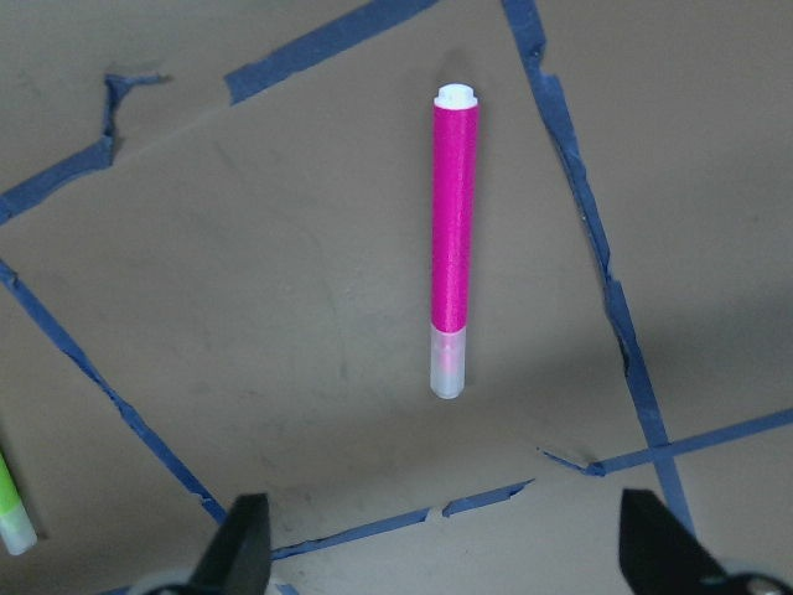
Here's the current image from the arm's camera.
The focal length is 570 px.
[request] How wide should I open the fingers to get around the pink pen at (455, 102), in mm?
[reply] About 15 mm, judging by the image.
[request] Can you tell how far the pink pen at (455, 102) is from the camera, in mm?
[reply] That's 197 mm.
